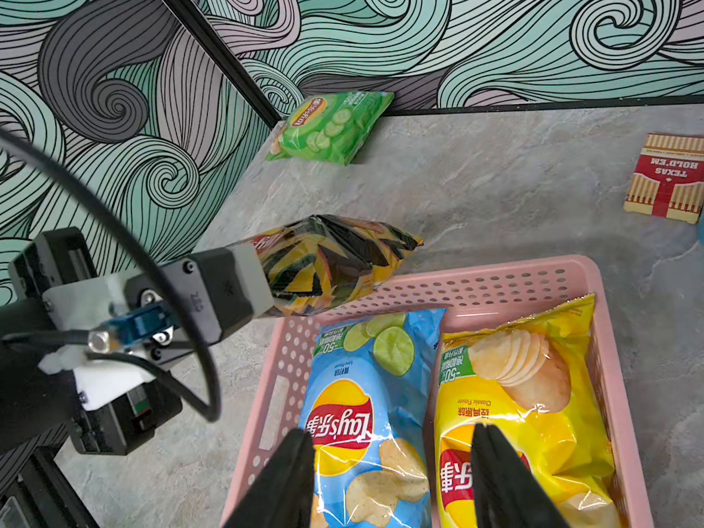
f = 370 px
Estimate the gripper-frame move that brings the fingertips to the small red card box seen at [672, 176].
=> right: 29.9 centimetres, down: 3.6 centimetres and forward: 31.5 centimetres
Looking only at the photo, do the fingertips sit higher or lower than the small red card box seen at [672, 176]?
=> lower
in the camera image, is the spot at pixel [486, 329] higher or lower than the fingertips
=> higher
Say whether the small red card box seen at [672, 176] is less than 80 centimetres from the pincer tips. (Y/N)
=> Y
